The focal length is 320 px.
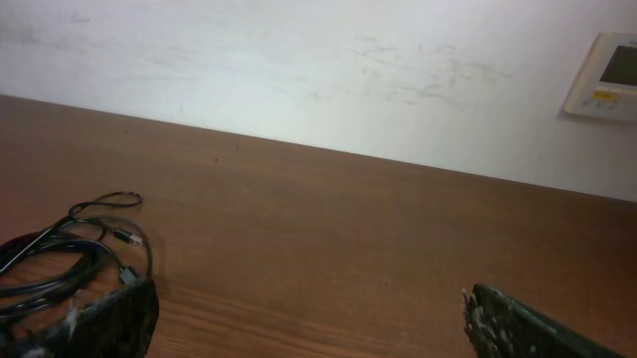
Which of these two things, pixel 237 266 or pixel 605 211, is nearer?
pixel 237 266

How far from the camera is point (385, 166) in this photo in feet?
1.949

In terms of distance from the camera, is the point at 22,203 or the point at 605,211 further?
the point at 605,211

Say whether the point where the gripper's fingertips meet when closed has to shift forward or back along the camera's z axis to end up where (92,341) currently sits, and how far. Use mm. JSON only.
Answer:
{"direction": "back", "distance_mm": 27}

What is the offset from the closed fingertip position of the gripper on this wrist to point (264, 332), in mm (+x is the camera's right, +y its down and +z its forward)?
(-44, 96, 179)

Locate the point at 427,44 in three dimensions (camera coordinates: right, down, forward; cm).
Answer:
(18.2, -22.0, 52.4)

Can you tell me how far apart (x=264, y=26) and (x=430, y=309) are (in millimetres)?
497

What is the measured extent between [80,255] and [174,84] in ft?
1.307

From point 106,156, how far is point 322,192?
347mm

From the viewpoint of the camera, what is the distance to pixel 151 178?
18.39 inches

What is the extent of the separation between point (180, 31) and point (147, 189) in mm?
310

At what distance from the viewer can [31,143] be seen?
51.5cm

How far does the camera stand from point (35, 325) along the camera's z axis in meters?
0.256

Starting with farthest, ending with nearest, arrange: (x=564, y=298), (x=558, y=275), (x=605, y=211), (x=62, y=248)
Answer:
1. (x=605, y=211)
2. (x=558, y=275)
3. (x=564, y=298)
4. (x=62, y=248)

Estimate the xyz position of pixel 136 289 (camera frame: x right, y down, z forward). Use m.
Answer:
(-0.047, 0.029, 0.084)

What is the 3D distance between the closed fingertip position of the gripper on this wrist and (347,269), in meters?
0.267

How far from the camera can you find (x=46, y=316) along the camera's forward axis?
263mm

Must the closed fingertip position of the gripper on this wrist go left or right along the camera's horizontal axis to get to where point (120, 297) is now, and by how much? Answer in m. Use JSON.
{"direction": "left", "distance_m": 0.047}

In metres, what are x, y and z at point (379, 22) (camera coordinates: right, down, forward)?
(0.104, -0.253, 0.521)

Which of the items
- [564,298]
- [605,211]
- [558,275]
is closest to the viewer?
[564,298]

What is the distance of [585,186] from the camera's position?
0.589 meters

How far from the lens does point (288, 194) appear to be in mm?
472

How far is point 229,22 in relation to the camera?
1.823ft

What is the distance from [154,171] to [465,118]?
20.57 inches

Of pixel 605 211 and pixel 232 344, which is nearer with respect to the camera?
pixel 232 344

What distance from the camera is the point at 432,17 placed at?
507mm

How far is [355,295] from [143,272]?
0.687ft
